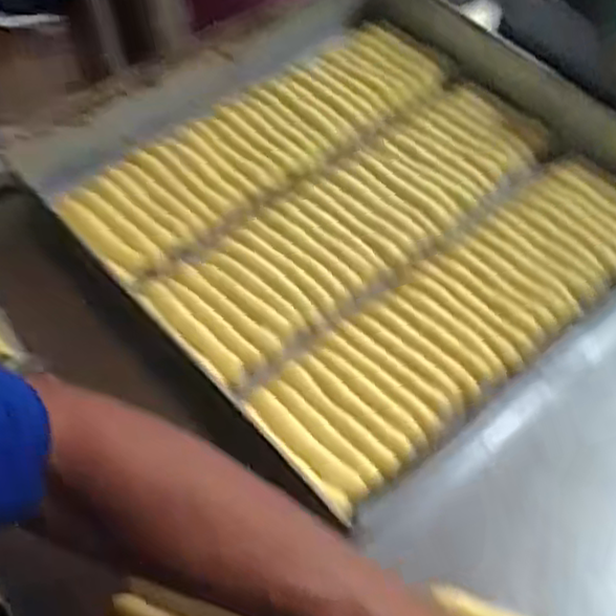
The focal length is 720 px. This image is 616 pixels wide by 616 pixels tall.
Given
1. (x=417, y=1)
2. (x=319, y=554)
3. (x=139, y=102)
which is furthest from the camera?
(x=417, y=1)

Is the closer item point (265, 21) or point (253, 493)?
point (253, 493)

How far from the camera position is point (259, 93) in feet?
2.31

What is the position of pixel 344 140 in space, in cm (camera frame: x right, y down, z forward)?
(3.7, -15.6, 71.4)

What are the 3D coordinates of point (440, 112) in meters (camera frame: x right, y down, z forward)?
(0.128, -0.182, 0.705)

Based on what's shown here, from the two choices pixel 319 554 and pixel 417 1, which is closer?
pixel 319 554

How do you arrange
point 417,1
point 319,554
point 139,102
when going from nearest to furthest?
point 319,554
point 139,102
point 417,1

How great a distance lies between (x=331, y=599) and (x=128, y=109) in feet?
1.66

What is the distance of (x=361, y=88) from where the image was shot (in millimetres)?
739

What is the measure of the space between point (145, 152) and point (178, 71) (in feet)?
0.27

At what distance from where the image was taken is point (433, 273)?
0.59 meters

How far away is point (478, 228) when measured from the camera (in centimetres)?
61.5

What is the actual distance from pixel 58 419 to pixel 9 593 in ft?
0.56

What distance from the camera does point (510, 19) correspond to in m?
0.84

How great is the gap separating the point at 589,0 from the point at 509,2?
3.35 inches

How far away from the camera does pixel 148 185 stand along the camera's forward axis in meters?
0.65

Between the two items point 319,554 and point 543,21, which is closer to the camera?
point 319,554

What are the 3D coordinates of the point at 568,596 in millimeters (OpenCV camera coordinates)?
(176, 196, 458)

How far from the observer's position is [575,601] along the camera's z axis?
1.495 ft

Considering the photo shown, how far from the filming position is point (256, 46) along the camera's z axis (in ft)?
2.40

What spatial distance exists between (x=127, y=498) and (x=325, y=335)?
0.25m

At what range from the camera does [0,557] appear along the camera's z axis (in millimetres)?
435

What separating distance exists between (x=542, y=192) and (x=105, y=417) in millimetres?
445
